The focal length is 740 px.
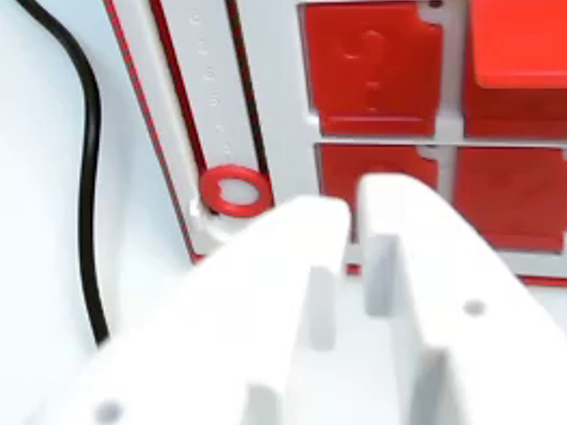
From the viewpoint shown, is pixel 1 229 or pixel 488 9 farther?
pixel 1 229

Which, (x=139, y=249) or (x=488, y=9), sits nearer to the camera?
(x=488, y=9)

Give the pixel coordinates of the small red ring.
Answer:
[236,193]

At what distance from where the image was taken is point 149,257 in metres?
0.227

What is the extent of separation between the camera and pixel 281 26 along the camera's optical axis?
14.6 cm

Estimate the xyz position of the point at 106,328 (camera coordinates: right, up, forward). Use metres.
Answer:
(-0.052, -0.034, 0.224)

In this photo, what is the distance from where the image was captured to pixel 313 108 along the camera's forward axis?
0.542 feet

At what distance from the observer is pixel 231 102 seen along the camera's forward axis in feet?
0.547

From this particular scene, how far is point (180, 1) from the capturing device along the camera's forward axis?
0.480 feet

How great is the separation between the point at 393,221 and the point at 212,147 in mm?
95

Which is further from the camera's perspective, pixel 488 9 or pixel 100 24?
pixel 100 24

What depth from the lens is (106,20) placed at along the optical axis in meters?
0.222

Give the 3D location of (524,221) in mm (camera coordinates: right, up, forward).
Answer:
(58, -2, 182)

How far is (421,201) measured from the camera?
96 mm

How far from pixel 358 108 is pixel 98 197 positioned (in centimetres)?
10.1

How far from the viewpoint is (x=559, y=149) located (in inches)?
6.38

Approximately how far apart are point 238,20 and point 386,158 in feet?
0.157

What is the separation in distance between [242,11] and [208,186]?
0.194 feet
